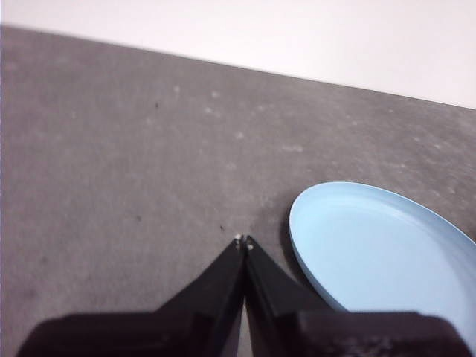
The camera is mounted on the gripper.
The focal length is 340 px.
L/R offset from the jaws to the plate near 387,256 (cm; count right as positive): 14
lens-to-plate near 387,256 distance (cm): 33
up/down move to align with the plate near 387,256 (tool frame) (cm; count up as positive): -11
